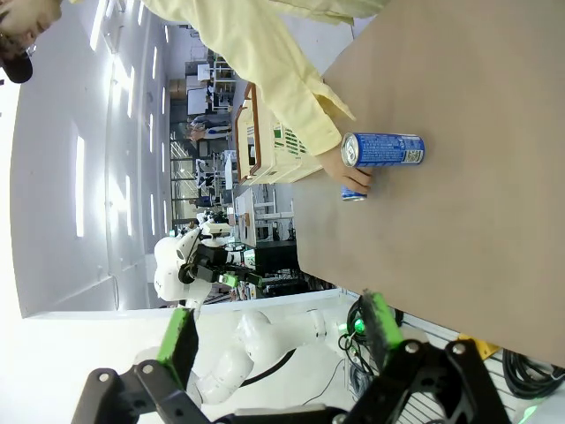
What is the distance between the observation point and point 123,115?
4.101 m

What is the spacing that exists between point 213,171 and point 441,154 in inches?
202.25

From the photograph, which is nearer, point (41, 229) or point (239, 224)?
point (41, 229)

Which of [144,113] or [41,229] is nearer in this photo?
[41,229]

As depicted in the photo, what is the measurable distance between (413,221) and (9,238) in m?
2.413

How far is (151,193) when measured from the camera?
4991 mm

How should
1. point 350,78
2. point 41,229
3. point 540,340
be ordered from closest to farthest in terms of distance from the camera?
point 540,340 → point 350,78 → point 41,229

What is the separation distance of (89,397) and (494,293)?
45.1 centimetres

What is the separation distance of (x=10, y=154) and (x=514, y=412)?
9.121ft

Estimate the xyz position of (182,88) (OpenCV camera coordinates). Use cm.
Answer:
(-179.9, -233.1, 522.2)

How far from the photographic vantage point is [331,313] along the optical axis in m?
1.010

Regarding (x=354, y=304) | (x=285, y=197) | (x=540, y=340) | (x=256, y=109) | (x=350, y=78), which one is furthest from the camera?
(x=285, y=197)

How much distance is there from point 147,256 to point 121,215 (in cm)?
102.4

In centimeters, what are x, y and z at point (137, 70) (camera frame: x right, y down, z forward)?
(-242.3, -247.3, 454.1)

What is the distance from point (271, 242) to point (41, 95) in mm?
2670

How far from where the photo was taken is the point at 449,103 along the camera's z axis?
41.0cm

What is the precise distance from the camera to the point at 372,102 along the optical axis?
2.020 feet

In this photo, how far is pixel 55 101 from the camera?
7.592 feet

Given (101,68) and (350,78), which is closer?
(350,78)

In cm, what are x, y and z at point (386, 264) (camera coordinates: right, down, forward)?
(21.3, 9.5, 62.3)

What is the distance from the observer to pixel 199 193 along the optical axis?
5276 millimetres

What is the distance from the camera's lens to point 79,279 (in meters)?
2.740

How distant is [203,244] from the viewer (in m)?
0.756
